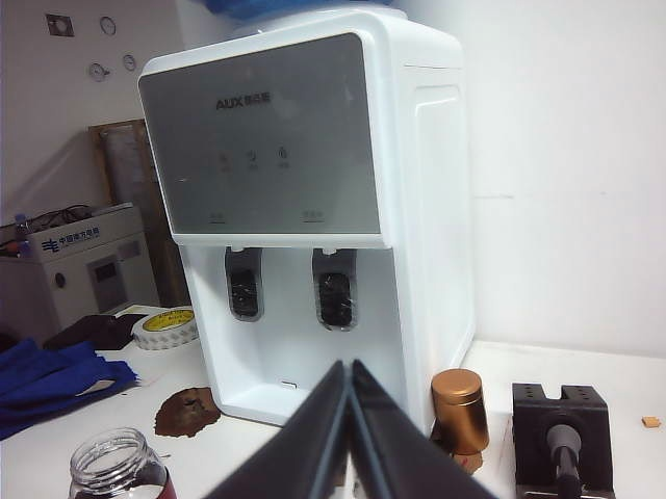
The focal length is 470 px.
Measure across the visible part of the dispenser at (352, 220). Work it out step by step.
Actual size ≈ 33.5 cm
Edges: (170, 230), (469, 215)
Size in the image = √((469 − 170)² + (230 − 215)²) = 299 px
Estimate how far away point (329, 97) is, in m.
0.350
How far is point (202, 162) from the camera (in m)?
0.420
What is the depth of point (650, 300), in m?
0.545
